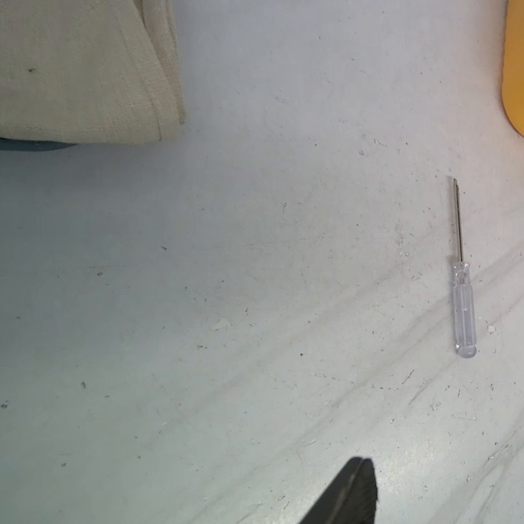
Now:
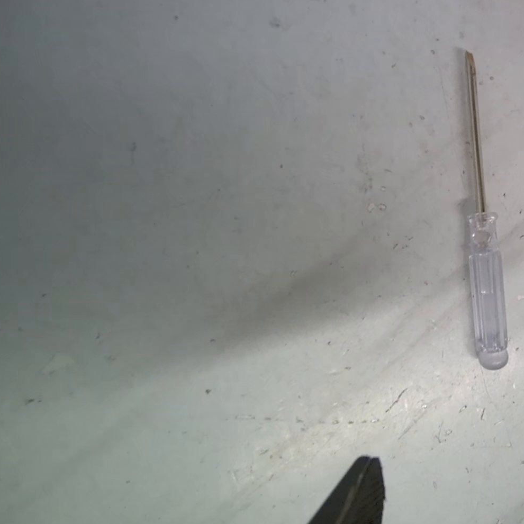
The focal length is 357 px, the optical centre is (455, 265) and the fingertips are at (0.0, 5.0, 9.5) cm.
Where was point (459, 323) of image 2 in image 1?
[446, 329]
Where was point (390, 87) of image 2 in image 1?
[415, 191]
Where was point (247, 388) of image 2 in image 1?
[324, 356]
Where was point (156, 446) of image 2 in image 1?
[266, 389]
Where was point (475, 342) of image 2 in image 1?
[455, 342]
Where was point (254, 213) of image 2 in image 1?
[340, 248]
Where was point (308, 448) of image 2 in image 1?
[355, 403]
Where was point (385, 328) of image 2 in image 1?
[405, 327]
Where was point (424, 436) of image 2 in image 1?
[424, 404]
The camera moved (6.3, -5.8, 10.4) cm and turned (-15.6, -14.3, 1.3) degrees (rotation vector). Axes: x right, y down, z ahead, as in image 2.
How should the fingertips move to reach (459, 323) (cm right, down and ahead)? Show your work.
Match in image 1: (446, 329)
Lens distortion: small
With the camera's turn undone = (446, 329) rotated by (15.6, 14.3, -1.3) degrees = (537, 230)
Disparity in y = 230 − 323 = -93 px
Pixels from centre = 230 − 265 = -35 px
Depth = (focal length × move down − pixels from centre × move ahead) / disparity = (357 × (-5.8) − (-35) × 10.4) / (-93) = (-2070.6 − (-364)) / (-93) = -1706.6 / (-93) = 18.4 cm
Right of the camera ≈ 0.2 cm
Down from the camera ≈ 2.8 cm
From the fingertips = (right, down, depth) − fingertips = (0.2, 2.8, 18.4) − (0.0, 5.0, 9.5) = (0.2, -2.2, 8.9) cm
Between the fingers? no
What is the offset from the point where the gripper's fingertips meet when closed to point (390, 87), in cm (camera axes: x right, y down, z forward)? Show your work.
Match in image 1: (415, 191)
Lens distortion: small
With the camera's turn undone = (415, 191) rotated by (15.6, 14.3, -1.3) degrees = (503, 80)
Disparity in x = 503 − 390 = 113 px
Pixels from centre = 503 − 455 = 48 px
Depth = (focal length × move right − pixels from centre × move ahead) / disparity = (357 × 6.3 − 48 × 10.4) / 113 = (2249.1 − 499.2) / 113 = 1749.9 / 113 = 15.5 cm
Right of the camera ≈ -2.8 cm
Down from the camera ≈ -7.3 cm
From the fingertips = (right, down, depth) − fingertips = (-2.8, -7.3, 15.5) − (0.0, 5.0, 9.5) = (-2.8, -12.3, 6.0) cm
Between the fingers? no
